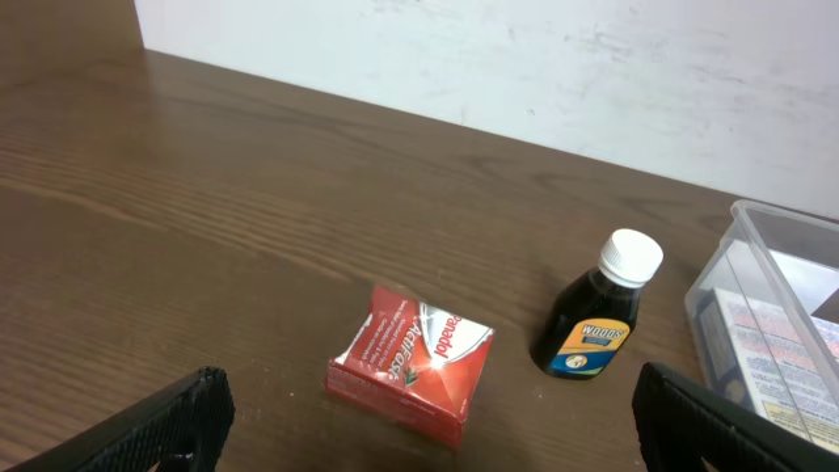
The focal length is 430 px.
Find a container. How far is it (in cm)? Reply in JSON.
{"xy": [762, 299], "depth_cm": 29.0}
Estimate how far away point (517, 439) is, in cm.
25.6
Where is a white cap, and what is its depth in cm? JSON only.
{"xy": [631, 255], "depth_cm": 23.3}
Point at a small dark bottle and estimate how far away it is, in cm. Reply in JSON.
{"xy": [590, 327], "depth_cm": 26.2}
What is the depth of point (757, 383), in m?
0.258
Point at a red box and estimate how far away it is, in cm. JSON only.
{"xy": [407, 371], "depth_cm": 24.2}
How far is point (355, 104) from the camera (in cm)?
61.1
